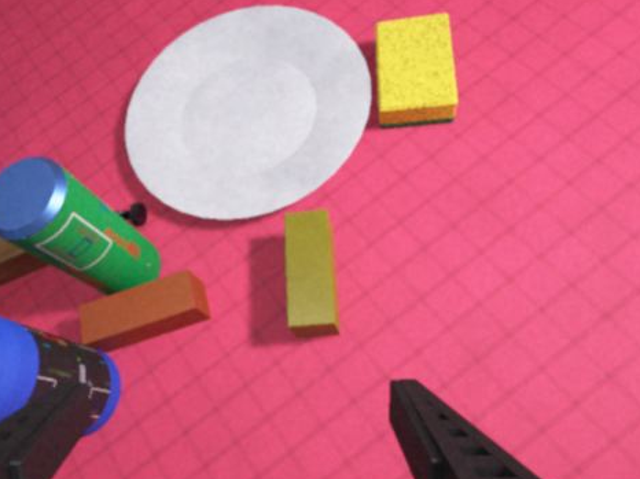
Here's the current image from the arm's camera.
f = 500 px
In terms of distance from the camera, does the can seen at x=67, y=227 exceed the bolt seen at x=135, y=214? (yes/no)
No

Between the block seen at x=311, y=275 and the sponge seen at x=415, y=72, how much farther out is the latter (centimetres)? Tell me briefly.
The gap is 6.2 cm.

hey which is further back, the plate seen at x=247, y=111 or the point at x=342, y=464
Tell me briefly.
The more distant is the plate seen at x=247, y=111.

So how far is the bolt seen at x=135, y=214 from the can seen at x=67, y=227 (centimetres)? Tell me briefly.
Best guess: 11.5 cm.

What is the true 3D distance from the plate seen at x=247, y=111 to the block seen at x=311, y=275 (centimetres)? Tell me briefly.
Close to 17.5 cm.

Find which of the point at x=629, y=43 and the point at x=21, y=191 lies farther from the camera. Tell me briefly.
The point at x=629, y=43, it's more distant.

